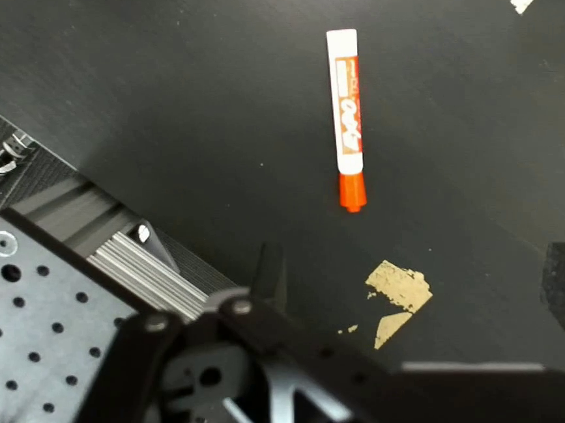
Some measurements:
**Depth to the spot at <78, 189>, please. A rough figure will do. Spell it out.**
Thirty-three centimetres.

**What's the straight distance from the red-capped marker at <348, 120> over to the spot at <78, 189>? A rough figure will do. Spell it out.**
Nineteen centimetres.

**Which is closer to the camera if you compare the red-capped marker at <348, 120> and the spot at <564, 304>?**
The spot at <564, 304>.

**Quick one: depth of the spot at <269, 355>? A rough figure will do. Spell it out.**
Ten centimetres.

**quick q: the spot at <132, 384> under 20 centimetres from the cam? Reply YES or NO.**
YES.

